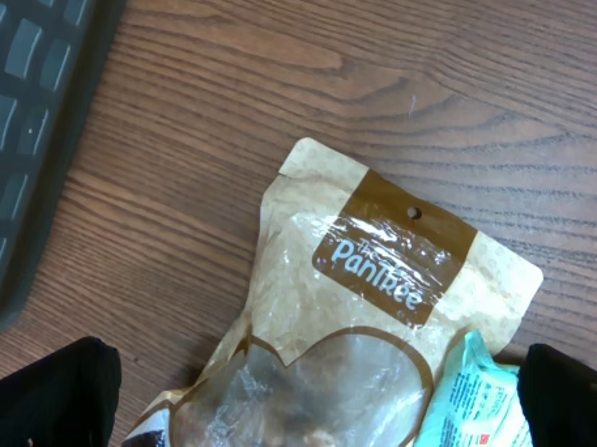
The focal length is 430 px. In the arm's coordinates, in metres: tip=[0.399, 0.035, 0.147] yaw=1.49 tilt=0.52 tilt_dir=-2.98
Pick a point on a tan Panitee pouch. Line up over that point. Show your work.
Tan Panitee pouch: at (382, 277)
Where the gripper would land: (345, 288)
Offset right in the picture: about 0.019 m
Offset up in the picture: about 0.006 m
Picture right, in the arm's axes = (cos(yaw), sin(yaw)) = (cos(1.49), sin(1.49)) = (0.081, 0.997)
Picture up, in the arm's axes = (-sin(yaw), cos(yaw)) = (-0.997, 0.081)
Move = offset right * picture right + offset up * picture up = 0.019 * (0.081, 0.997) + 0.006 * (-0.997, 0.081) = (-0.004, 0.019) m
Target = tip + move = (0.399, 0.035) + (-0.004, 0.019) = (0.395, 0.054) m
Length of the move = sqrt((-0.004)^2 + 0.019^2) = 0.019 m
Lined up before moving (within 0.02 m)? 0.019 < 0.02, so yes
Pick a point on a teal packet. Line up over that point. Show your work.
Teal packet: at (474, 416)
Where the gripper would land: (345, 288)
Offset right in the picture: about 0.063 m
Offset up in the picture: about -0.059 m
Picture right, in the arm's axes = (cos(yaw), sin(yaw)) = (cos(1.49), sin(1.49)) = (0.081, 0.997)
Picture up, in the arm's axes = (-sin(yaw), cos(yaw)) = (-0.997, 0.081)
Move = offset right * picture right + offset up * picture up = 0.063 * (0.081, 0.997) + (-0.059) * (-0.997, 0.081) = (0.064, 0.058) m
Target = tip + move = (0.399, 0.035) + (0.064, 0.058) = (0.463, 0.093) m
Length of the move = sqrt(0.064^2 + 0.058^2) = 0.086 m
Lined up before moving (within 0.02 m)? 0.086 >= 0.02, so no
